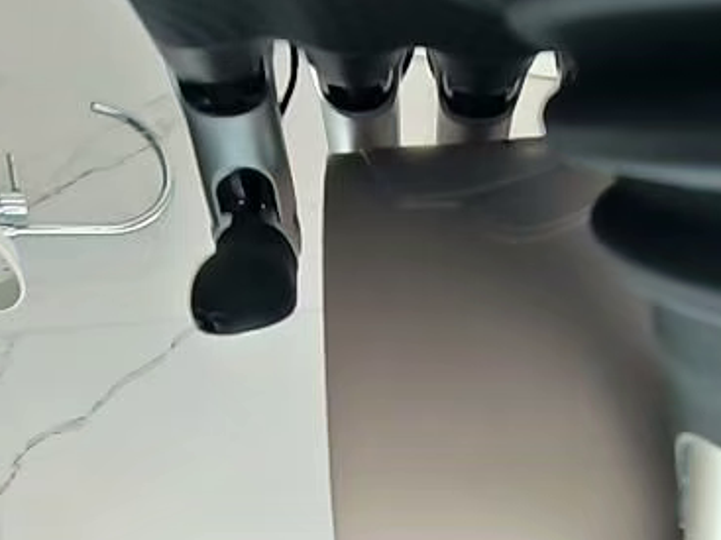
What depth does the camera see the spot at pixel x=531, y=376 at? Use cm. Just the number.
8.3

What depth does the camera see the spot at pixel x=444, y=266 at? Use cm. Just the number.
9.2

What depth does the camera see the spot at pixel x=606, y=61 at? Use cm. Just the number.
5.5

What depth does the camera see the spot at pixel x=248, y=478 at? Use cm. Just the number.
83.1

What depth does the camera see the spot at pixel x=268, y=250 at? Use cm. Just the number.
12.7

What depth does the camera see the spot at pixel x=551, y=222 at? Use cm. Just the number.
9.1

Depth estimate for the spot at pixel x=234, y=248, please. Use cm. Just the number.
12.7

